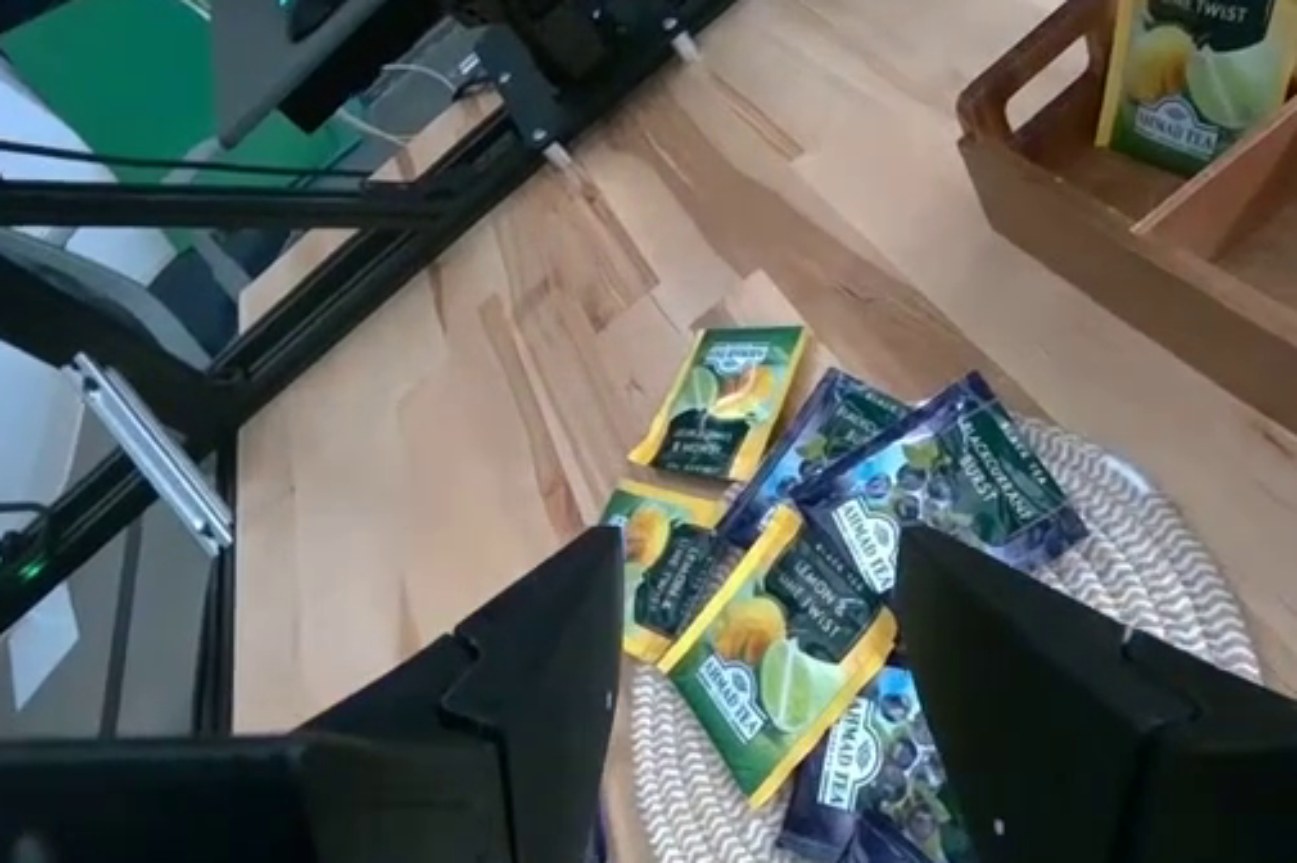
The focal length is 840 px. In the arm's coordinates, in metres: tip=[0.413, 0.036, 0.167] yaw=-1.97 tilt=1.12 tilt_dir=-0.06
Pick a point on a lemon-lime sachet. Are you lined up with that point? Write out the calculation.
Lemon-lime sachet: at (779, 648)
Going straight down, the gripper lands at: (1096, 813)
Gap right in the image ≈ -0.080 m
Gap up in the image ≈ 0.055 m
Image right, in the arm's axes = (cos(yaw), sin(yaw)) = (cos(-1.97), sin(-1.97)) = (-0.389, -0.921)
Image up, in the arm's axes = (-sin(yaw), cos(yaw)) = (0.921, -0.389)
Move = gap right × image right + gap up × image up = -0.080 × (-0.389, -0.921) + 0.055 × (0.921, -0.389) = (0.082, 0.052) m
Goal = tip + move = (0.413, 0.036) + (0.082, 0.052) = (0.495, 0.088) m
Length of the move = √(0.082² + 0.052²) = 0.097 m
Lined up (within 0.02 m)? 0.097 ≥ 0.02, so no
